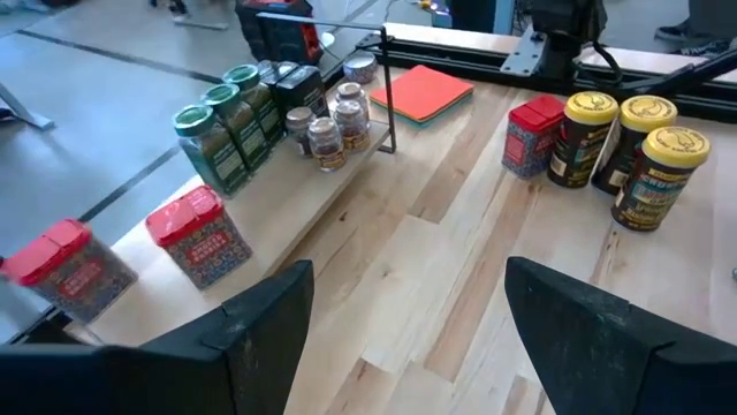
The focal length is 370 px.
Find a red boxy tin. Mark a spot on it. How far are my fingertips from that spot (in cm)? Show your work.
Where the fingertips would meet: pixel (405, 275), depth: about 11.0 cm
Red boxy tin: pixel (190, 226), depth: about 32.8 cm
Ahead = object depth - fingertip depth = 32.8 - 11.0 = 21.8 cm
Right of the fingertips: about -16.9 cm
Down from the fingertips: about -0.5 cm
Total distance = sqrt(ahead^2 + right^2 + down^2) = sqrt(21.8^2 + (-16.9)^2 + (-0.5)^2) = 27.6 cm
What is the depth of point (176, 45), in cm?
308.4
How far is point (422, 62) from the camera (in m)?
0.700
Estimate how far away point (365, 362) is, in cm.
35.3
